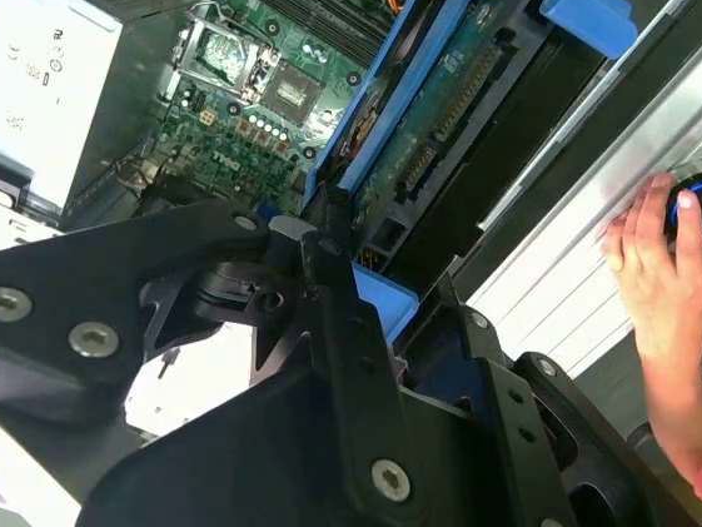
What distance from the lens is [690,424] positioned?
0.555 metres

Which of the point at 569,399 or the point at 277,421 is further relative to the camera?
the point at 569,399

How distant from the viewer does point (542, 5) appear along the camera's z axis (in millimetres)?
98

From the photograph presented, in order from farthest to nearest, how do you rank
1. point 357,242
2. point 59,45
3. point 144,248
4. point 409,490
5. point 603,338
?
point 603,338 → point 59,45 → point 357,242 → point 144,248 → point 409,490

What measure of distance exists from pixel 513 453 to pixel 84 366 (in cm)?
6.4

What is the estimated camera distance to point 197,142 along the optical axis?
44.0cm

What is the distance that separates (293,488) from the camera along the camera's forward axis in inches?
2.53

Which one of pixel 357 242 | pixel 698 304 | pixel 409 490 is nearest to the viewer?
pixel 409 490

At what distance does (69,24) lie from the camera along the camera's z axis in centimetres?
26.2

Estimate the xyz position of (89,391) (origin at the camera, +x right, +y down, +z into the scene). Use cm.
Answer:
(-3.3, 1.6, 6.1)

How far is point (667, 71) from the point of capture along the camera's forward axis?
0.252 m

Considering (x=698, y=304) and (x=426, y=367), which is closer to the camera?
(x=426, y=367)

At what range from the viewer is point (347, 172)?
161 mm

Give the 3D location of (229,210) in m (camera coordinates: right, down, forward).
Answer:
(-0.026, -0.011, 0.107)

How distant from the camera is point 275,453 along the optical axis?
0.067 m

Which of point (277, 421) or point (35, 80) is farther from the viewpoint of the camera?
point (35, 80)

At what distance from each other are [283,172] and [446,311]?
1.144 ft

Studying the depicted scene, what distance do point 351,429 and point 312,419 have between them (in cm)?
1.0

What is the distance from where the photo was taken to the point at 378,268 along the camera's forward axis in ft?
0.428

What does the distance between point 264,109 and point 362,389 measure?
387 millimetres

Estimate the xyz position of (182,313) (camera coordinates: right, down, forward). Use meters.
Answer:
(-0.034, 0.010, 0.100)

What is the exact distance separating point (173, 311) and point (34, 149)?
26.9 centimetres

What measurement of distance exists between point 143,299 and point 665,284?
1.638 ft
